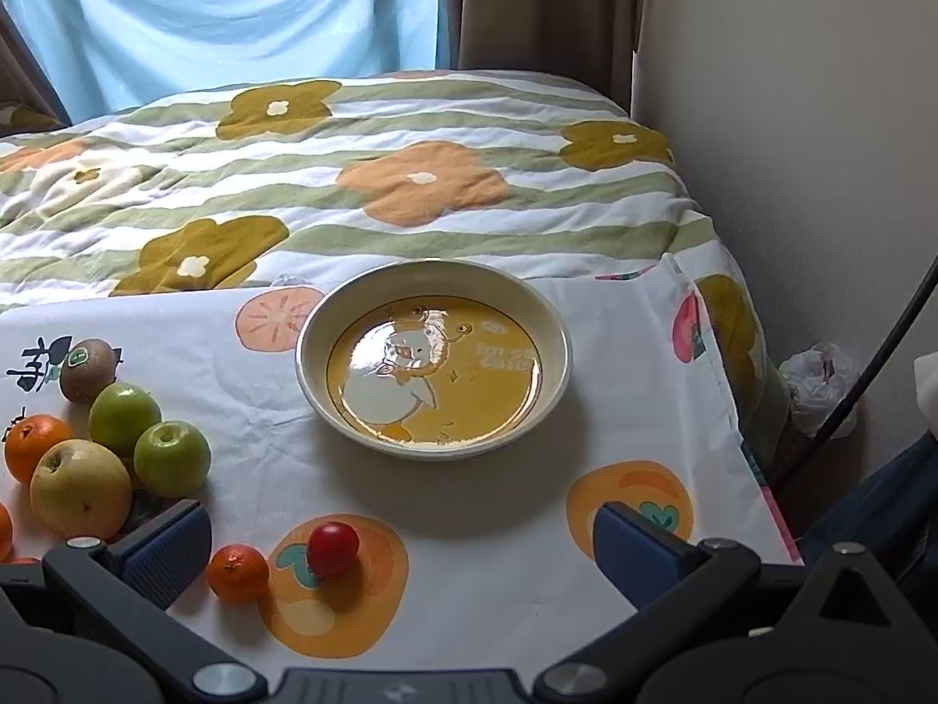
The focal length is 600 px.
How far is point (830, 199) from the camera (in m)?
0.732
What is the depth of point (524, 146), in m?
1.062
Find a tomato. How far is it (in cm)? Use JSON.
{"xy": [334, 548], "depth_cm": 33.7}
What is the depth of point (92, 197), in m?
1.046
